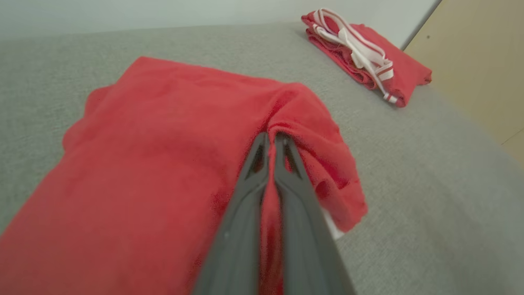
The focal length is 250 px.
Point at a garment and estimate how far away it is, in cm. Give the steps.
Pixel: (372, 60)
Edges: (307, 15), (413, 89)
Size in the image = √((413 − 307)² + (89 − 15)²) = 129 px
Actual size ≈ 19.1 cm
Depth = focal length × actual size ÷ size in the image = 250 × 19.1 ÷ 129 = 37.0 cm
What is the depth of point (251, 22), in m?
0.563
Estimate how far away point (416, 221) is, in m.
0.219
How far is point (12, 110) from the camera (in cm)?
16.4
